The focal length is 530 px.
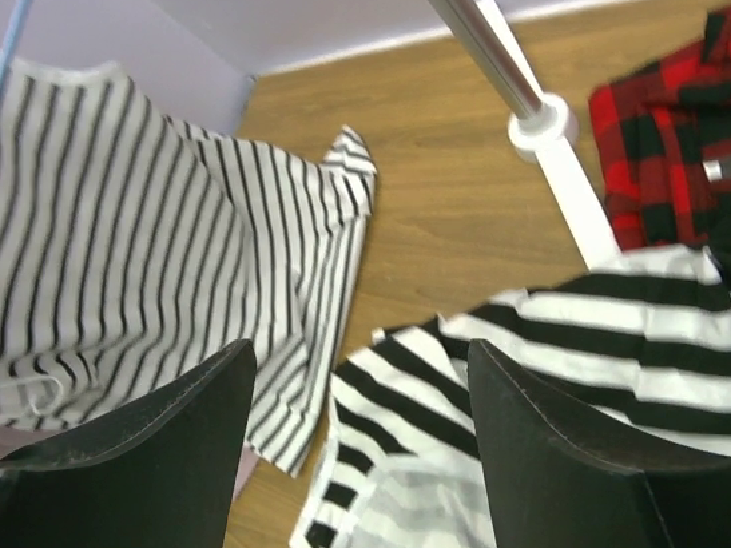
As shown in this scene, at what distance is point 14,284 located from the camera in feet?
1.398

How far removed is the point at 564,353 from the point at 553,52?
32.1 cm

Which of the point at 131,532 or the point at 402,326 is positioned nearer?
the point at 131,532

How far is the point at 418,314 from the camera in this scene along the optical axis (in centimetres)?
50.7

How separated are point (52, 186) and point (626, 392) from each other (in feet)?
1.580

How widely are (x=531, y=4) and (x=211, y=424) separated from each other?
57.6 cm

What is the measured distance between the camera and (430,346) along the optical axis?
16.42 inches

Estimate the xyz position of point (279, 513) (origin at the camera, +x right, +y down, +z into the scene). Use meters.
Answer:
(-0.086, 0.243, 0.527)

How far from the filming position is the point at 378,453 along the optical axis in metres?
0.451

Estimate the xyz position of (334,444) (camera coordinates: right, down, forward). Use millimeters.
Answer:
(-28, 158, 484)

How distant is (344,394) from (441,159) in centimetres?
26.3

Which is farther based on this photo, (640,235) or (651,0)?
(651,0)

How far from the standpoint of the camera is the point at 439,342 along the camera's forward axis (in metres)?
0.416

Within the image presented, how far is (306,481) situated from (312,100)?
495 millimetres

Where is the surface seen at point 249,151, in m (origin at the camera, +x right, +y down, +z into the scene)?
(-0.125, -0.131, 0.568)

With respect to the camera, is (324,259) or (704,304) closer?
(704,304)

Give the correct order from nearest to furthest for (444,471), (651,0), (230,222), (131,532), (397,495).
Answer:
(131,532) < (444,471) < (397,495) < (651,0) < (230,222)

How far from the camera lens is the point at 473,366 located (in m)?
0.141

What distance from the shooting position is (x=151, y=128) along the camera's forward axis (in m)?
0.500

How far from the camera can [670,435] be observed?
31.1 cm

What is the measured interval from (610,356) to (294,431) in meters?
0.318

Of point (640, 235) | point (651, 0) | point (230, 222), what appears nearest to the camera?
point (640, 235)

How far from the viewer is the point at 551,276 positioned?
1.443ft
